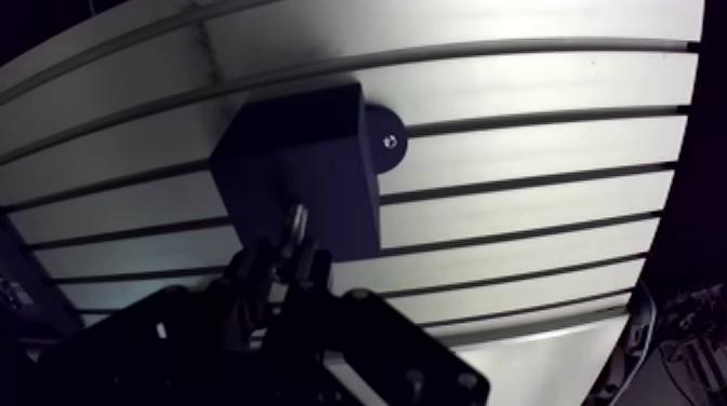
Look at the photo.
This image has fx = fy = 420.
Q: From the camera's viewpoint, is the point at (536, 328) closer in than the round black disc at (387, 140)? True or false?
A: false
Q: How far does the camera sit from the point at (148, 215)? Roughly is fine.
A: approximately 12 in
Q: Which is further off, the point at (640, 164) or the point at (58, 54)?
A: the point at (640, 164)
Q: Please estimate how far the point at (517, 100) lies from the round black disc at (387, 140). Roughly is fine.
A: approximately 3 in
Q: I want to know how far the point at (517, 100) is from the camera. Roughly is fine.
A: approximately 9 in
